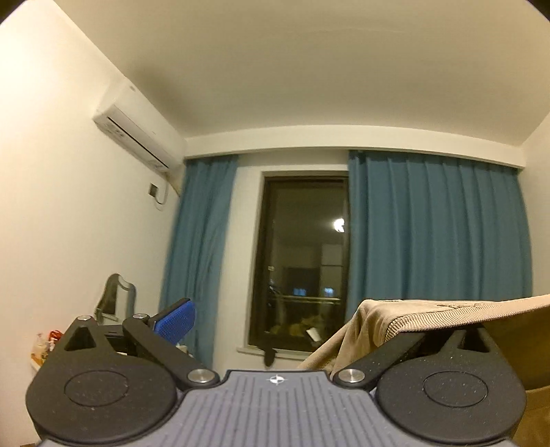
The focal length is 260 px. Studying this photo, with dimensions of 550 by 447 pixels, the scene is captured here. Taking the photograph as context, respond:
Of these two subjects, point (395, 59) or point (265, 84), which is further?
point (265, 84)

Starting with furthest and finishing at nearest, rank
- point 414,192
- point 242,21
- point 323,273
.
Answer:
point 323,273
point 414,192
point 242,21

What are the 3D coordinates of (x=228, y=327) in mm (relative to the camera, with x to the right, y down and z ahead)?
(-425, 751, 2084)

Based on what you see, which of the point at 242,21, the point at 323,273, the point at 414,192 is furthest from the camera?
the point at 323,273

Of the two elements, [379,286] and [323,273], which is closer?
[379,286]

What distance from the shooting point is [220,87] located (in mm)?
1574

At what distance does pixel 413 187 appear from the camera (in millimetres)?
1733

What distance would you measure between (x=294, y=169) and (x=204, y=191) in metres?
0.884

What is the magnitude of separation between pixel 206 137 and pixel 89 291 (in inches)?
63.89

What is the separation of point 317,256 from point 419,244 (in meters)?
0.847

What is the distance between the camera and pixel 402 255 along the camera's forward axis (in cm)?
167.0

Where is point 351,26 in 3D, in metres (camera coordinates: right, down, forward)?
(0.395, -1.147, 0.971)

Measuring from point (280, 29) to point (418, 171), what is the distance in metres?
1.434

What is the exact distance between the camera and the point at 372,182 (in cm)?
182.1

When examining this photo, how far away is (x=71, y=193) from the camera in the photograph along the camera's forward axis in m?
1.160

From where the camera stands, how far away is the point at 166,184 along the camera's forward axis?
7.144 feet

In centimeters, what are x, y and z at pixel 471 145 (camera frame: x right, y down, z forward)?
(157.0, -76.7, 153.0)

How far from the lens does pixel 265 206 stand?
2.322 m

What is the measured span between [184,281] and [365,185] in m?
1.775

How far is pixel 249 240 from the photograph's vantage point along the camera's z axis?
7.354 ft

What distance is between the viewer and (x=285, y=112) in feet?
5.883

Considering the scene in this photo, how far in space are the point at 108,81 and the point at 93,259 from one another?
4.128 ft

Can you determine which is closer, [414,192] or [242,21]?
[242,21]
